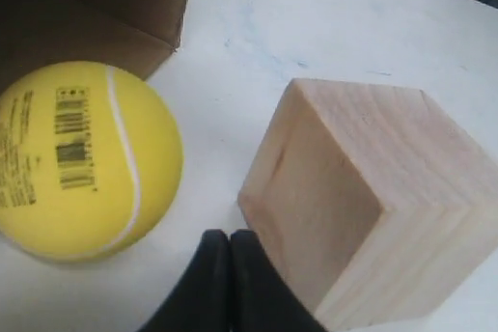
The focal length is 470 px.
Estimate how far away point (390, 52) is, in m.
0.39
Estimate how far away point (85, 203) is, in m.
0.12
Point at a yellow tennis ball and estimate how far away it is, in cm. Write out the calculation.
Location: (78, 149)
Edges: (78, 62), (78, 260)
Size in pixels = 260 - 62 = 198 px
Actual size ~ 5.6 cm
Distance = focal length * actual size / size in pixels = 470 * 5.6 / 198 = 13.3 cm
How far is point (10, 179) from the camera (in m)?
0.12
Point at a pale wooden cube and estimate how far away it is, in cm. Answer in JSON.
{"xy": [373, 203], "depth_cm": 12.5}
